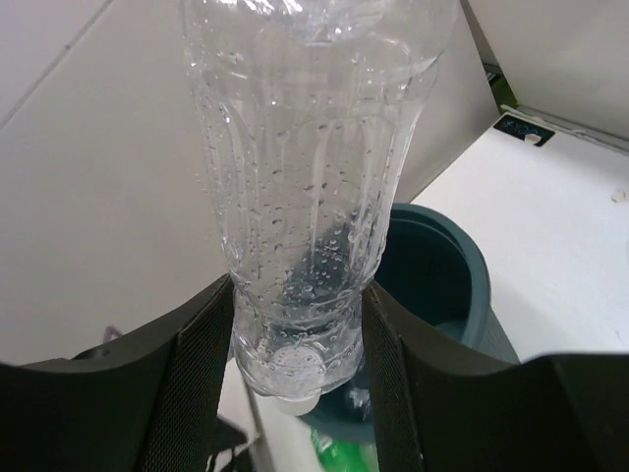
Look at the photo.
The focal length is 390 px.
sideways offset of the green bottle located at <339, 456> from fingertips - right: 1.5 inches
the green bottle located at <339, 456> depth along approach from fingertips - 0.7 inches
